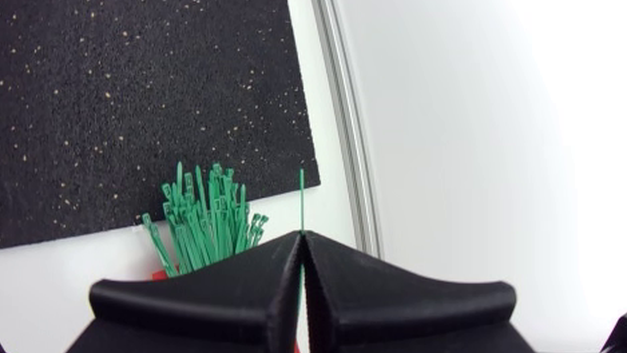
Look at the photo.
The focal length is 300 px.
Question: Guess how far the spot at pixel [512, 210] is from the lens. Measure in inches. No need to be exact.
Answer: Depth: 16 inches.

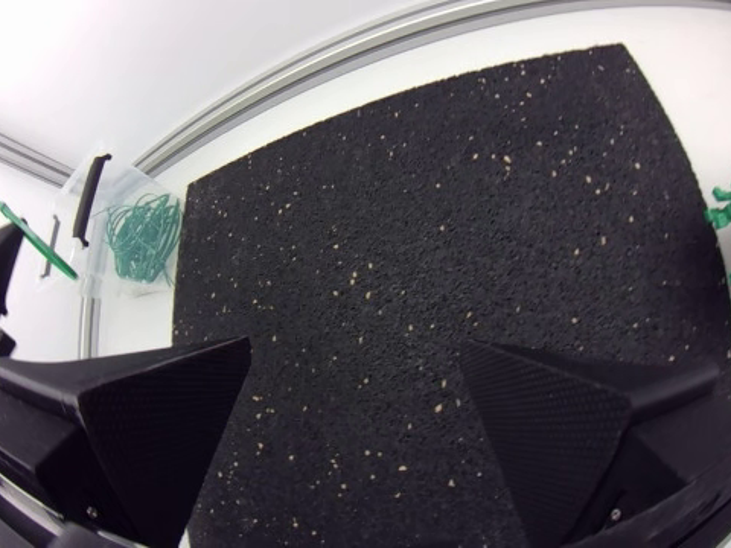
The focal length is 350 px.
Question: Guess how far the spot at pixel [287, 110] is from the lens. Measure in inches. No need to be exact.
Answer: Depth: 17 inches.

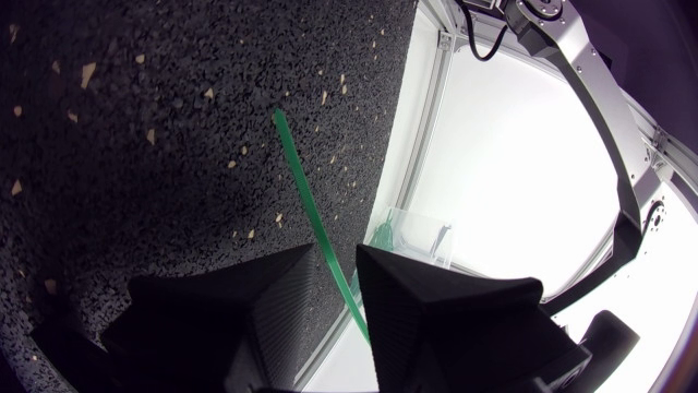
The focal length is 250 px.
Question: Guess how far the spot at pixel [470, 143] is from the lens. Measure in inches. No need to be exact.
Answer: Depth: 24 inches.

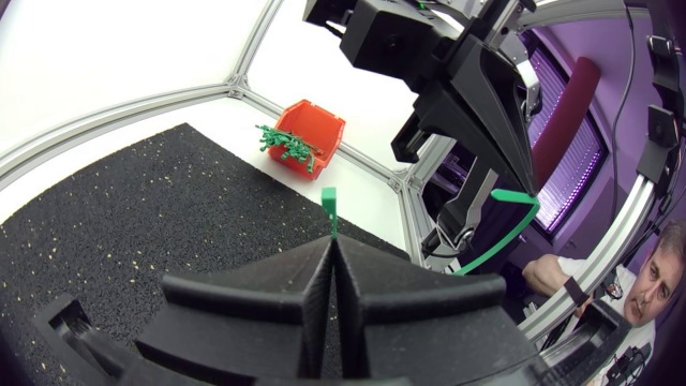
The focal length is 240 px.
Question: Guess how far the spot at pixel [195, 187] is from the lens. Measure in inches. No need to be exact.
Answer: Depth: 14 inches.

